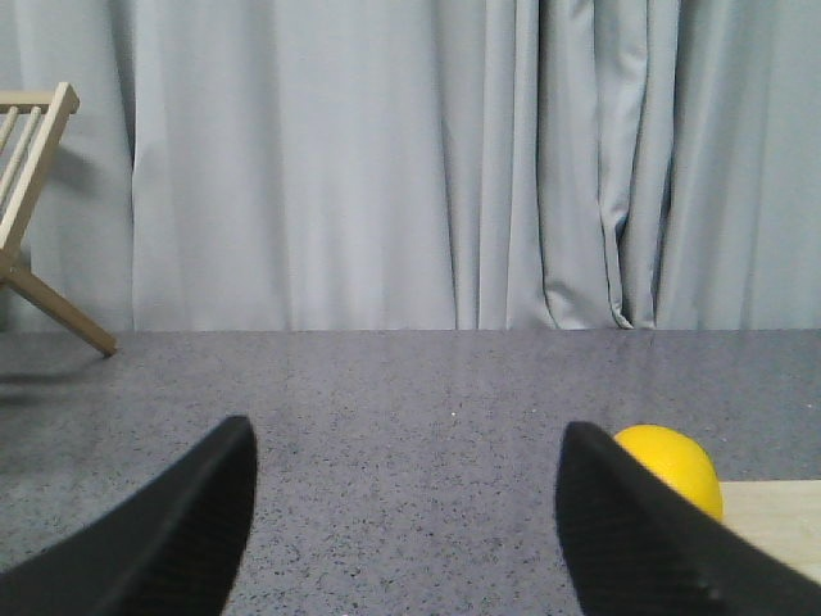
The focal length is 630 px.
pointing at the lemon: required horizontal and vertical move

right 5.6 inches, down 5.5 inches

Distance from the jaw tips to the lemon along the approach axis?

7.3 inches

